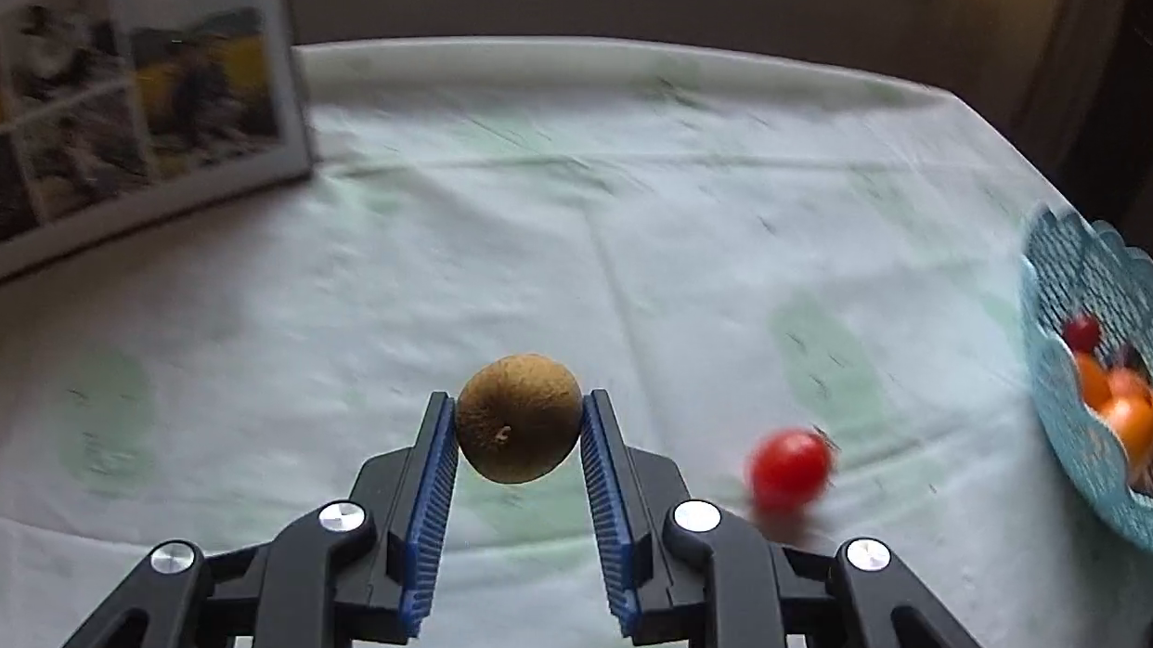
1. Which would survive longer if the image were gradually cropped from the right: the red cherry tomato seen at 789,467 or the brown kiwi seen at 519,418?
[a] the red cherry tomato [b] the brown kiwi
b
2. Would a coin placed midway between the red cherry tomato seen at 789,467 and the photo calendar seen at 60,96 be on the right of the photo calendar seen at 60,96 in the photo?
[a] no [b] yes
b
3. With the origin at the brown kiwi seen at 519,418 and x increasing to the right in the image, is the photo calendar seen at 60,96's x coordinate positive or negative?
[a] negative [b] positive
a
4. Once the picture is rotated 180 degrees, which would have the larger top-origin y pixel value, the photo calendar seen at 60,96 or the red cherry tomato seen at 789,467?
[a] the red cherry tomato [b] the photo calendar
b
